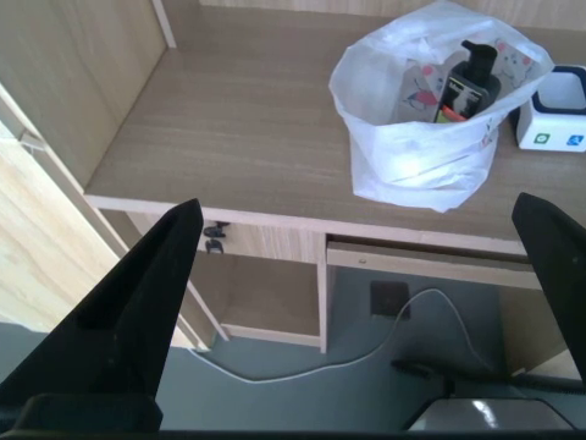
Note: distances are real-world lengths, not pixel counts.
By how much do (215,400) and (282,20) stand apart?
868mm

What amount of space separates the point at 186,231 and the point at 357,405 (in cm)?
98.1

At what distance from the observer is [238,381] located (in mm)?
1024

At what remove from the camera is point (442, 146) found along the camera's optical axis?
1.378ft

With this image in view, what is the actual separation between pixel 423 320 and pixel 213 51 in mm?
835

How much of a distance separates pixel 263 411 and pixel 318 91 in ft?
2.505

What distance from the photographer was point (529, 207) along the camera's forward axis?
11.5 centimetres

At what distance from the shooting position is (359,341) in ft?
3.469

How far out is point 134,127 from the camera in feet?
1.920

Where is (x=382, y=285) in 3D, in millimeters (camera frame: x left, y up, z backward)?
(-258, -189, -1145)

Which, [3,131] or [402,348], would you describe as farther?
[402,348]

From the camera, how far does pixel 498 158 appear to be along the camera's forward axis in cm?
53.1

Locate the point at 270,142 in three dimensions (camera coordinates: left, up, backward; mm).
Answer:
(30, 105, -558)

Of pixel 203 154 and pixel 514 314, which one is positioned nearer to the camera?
pixel 203 154

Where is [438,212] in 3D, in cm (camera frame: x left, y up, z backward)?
(-17.8, 0.9, -48.2)

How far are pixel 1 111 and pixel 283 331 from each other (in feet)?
2.436

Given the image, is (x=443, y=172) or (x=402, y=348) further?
(x=402, y=348)

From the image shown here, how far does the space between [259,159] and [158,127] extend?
0.160m

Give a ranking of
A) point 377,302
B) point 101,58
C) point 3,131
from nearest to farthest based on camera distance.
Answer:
point 3,131 < point 101,58 < point 377,302

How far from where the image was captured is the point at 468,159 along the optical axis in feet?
1.403

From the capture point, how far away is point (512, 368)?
964 millimetres

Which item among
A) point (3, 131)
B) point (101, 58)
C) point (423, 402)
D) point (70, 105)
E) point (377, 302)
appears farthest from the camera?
point (377, 302)

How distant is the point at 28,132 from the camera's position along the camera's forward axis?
437 millimetres
